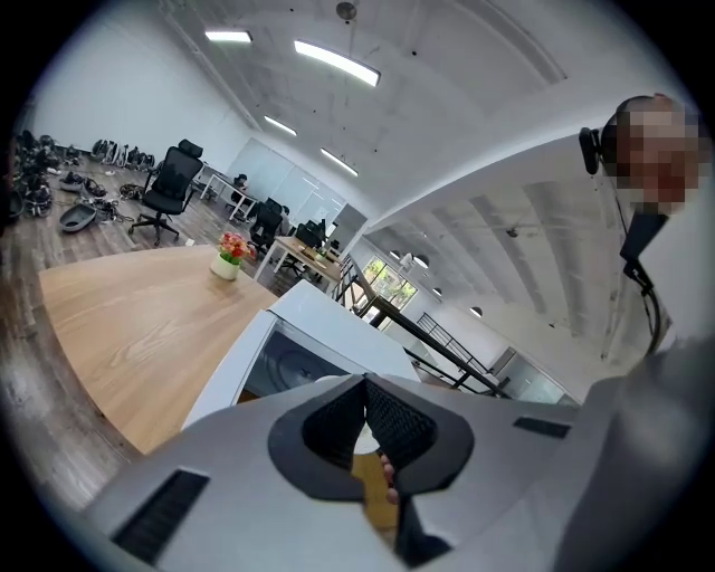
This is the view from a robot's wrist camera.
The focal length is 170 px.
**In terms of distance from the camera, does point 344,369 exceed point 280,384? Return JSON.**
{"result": false}

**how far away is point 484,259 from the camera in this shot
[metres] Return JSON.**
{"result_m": 3.81}

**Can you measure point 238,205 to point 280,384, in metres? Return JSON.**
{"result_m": 4.47}

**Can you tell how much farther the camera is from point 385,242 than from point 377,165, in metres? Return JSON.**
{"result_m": 2.11}

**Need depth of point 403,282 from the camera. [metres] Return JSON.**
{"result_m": 5.73}

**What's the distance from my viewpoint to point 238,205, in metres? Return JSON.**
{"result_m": 3.23}

